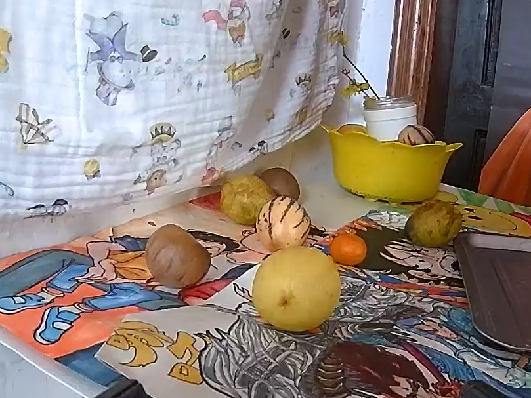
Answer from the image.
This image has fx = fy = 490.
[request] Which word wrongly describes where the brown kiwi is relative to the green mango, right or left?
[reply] right
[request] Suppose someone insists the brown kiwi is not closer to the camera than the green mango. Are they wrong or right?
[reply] wrong
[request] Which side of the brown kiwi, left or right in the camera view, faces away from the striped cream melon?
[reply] left
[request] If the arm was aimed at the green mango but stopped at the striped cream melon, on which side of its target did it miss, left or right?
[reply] left
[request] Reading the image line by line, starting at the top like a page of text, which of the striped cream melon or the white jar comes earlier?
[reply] the white jar
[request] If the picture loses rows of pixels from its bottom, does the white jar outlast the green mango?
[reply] yes
